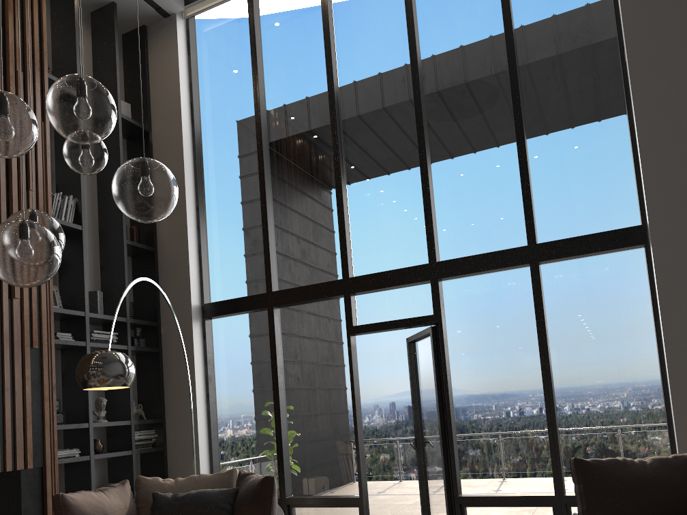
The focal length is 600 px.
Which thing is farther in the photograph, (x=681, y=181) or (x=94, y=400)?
(x=94, y=400)

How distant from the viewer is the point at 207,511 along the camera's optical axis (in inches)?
151

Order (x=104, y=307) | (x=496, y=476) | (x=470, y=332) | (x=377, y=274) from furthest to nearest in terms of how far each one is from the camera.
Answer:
(x=104, y=307)
(x=377, y=274)
(x=470, y=332)
(x=496, y=476)

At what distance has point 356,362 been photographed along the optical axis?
18.3 ft

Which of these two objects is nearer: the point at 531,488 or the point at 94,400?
the point at 531,488

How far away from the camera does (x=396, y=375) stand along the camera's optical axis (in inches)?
921

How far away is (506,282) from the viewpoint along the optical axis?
16.9 feet

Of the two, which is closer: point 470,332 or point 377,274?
point 470,332

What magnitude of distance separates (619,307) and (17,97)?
437 centimetres

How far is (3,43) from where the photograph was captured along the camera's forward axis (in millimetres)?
5213

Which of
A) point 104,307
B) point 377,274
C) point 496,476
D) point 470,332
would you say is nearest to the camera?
point 496,476

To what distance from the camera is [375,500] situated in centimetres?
788

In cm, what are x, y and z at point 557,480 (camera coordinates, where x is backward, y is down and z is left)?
(-454, 176, -171)

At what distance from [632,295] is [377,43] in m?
3.37

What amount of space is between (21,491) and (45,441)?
16.3 inches

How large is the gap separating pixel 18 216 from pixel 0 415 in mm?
2652

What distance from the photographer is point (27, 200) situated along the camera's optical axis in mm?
5049

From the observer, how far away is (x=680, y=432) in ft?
13.6

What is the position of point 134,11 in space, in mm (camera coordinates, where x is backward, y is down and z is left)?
(-6977, -2629, 2266)

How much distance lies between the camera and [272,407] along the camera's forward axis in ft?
19.3

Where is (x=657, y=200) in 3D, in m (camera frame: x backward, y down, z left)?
(-4.55, -0.41, -2.33)

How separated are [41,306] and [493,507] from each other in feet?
13.5

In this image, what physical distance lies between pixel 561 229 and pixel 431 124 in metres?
1.57
